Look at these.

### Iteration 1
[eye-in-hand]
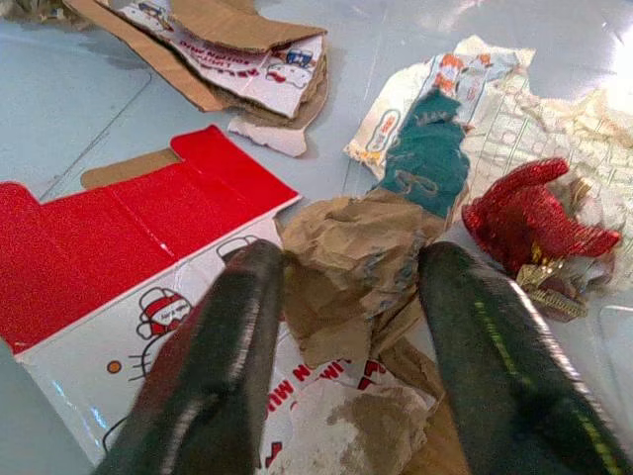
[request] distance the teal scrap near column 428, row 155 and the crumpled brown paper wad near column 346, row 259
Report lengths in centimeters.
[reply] 3.9 centimetres
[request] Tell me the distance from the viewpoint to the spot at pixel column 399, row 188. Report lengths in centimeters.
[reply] 11.0 centimetres
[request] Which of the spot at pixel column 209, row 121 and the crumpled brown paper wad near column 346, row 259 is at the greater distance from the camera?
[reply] the spot at pixel column 209, row 121
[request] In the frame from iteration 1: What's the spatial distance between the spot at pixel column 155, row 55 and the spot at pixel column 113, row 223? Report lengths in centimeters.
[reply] 8.4 centimetres
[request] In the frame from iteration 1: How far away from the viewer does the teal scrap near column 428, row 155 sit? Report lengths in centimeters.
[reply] 11.2 centimetres

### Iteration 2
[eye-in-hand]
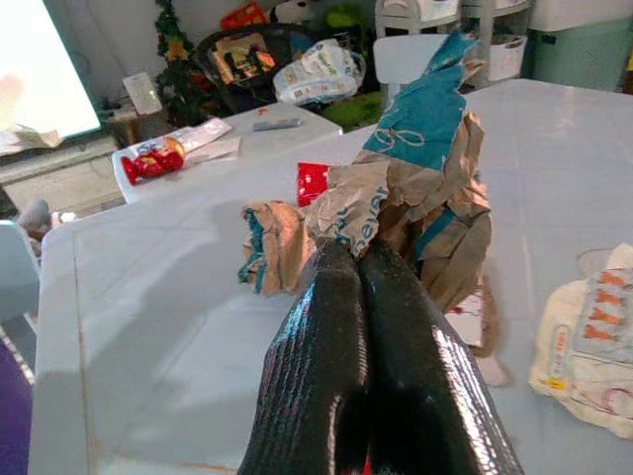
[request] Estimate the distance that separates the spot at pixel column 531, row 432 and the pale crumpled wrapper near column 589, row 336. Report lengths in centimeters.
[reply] 7.4 centimetres
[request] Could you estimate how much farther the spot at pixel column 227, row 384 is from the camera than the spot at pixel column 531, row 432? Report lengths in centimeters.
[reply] 4.7 centimetres

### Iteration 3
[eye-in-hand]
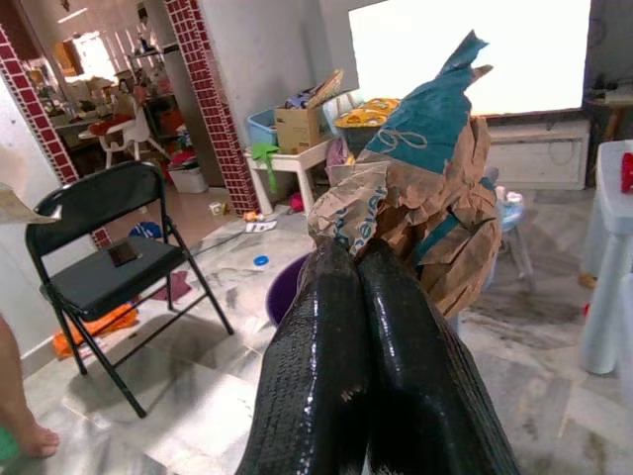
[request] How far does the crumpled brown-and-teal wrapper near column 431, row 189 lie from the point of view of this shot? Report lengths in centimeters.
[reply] 11.5 centimetres
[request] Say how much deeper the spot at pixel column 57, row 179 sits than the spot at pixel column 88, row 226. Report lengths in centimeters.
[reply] 43.1 centimetres
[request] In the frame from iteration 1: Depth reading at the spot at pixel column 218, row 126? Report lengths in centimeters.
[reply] 17.6 centimetres
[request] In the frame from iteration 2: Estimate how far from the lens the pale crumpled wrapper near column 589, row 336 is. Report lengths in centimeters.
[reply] 23.5 centimetres
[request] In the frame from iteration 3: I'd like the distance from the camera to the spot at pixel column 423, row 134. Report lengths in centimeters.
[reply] 12.1 centimetres
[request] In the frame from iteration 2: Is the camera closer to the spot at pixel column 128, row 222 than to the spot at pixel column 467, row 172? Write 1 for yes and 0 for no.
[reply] 0
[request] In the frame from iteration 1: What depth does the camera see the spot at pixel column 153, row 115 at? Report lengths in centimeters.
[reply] 17.7 centimetres
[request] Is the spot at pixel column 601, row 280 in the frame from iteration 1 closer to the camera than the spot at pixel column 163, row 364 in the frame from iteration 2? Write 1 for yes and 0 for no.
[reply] 1
